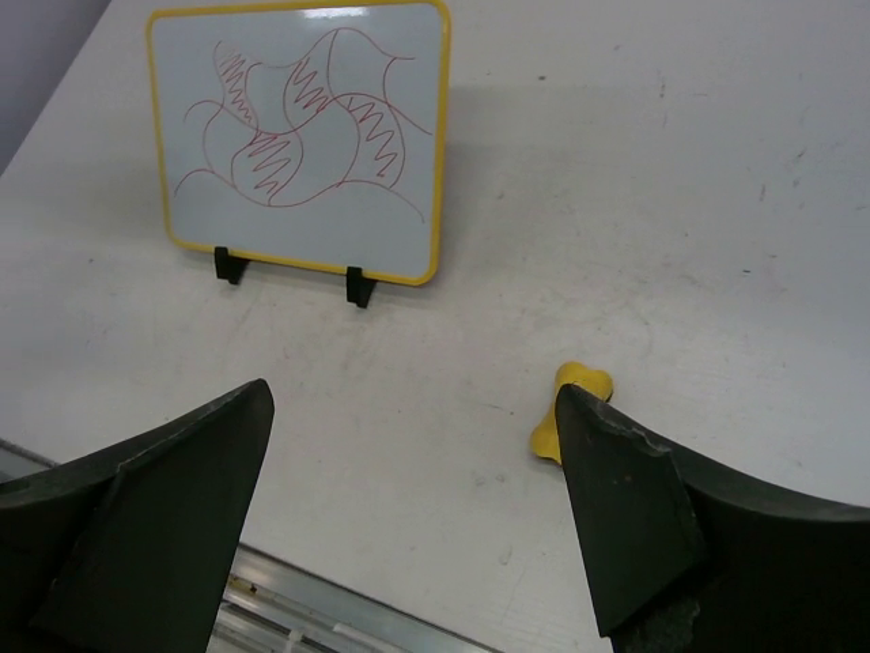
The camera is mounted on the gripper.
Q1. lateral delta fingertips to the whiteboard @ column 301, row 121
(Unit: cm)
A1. 10.7 left

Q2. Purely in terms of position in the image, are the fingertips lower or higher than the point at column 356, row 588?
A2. Higher

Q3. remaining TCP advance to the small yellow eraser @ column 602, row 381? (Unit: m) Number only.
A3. 0.129

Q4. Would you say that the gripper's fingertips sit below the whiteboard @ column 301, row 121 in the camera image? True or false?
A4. True

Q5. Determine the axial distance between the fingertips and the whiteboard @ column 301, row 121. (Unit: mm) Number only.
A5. 331

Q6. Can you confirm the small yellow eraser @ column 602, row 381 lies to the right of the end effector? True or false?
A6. True

